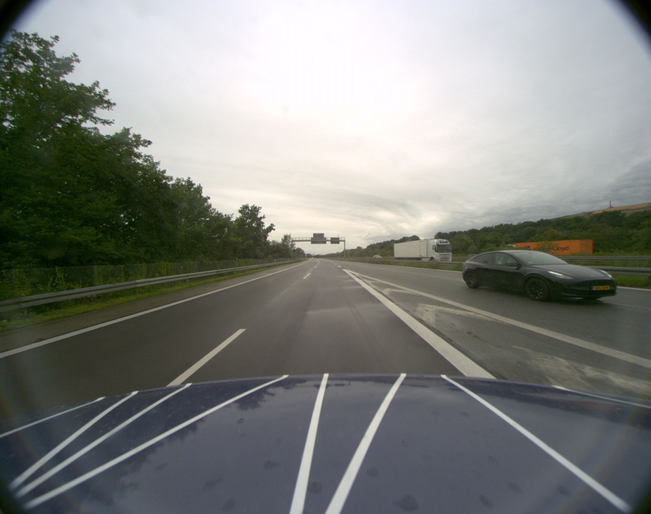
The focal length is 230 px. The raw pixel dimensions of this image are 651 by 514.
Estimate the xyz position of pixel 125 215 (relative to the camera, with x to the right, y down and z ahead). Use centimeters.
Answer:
(-1388, -303, 1578)

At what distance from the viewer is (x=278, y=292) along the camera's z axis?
36.8 ft

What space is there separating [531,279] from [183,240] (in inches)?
946

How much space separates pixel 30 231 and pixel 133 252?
239 inches

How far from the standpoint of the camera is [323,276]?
18.8 meters

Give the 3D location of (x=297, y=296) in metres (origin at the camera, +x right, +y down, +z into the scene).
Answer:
(-1.28, 1.61, 10.06)

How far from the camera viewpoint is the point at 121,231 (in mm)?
15855

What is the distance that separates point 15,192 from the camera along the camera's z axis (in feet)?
27.7

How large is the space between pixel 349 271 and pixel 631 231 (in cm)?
9547

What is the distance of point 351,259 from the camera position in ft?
215

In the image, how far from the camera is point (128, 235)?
15.5 metres

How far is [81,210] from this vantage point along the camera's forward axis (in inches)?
449

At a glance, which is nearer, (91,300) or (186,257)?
(91,300)

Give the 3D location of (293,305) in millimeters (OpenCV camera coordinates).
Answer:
(-1194, 1654, 8306)

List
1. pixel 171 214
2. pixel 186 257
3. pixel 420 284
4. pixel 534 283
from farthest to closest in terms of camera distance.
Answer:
pixel 186 257 → pixel 171 214 → pixel 420 284 → pixel 534 283

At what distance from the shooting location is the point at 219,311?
7604 mm

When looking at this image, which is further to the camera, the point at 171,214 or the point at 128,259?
the point at 171,214

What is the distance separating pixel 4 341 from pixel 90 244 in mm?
7285

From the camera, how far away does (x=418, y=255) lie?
131ft

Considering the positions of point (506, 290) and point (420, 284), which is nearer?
point (506, 290)

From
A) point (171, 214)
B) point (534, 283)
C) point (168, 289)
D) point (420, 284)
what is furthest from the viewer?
point (171, 214)

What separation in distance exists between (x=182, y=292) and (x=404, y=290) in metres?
11.5

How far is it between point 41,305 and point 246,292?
6577 millimetres
